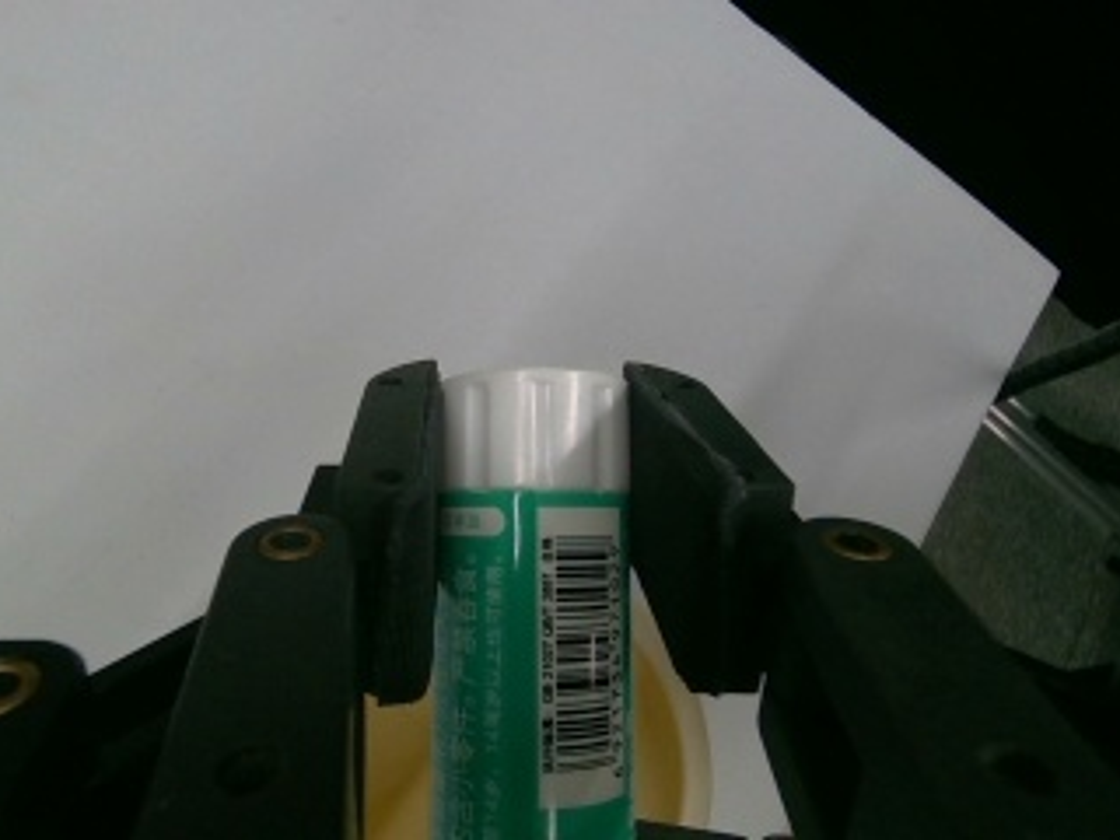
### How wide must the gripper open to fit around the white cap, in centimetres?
I'd say 1.4 centimetres.

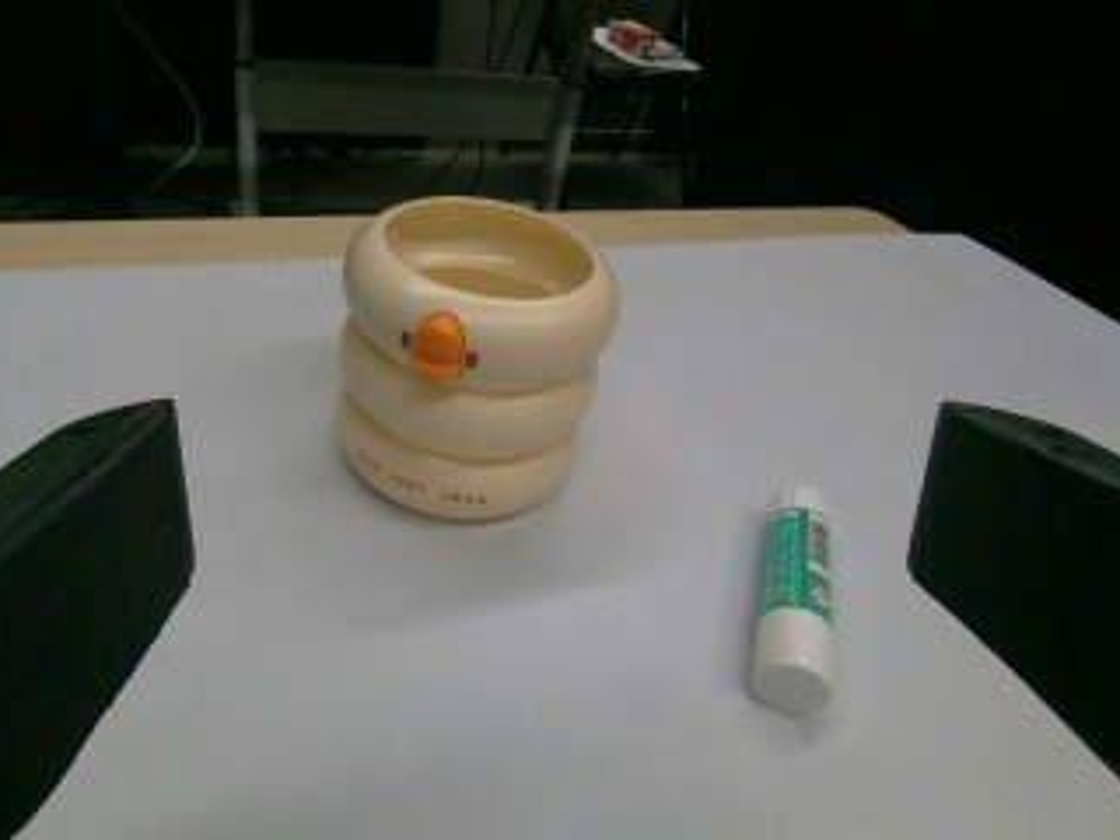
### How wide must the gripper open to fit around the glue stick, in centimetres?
I'd say 2.5 centimetres.

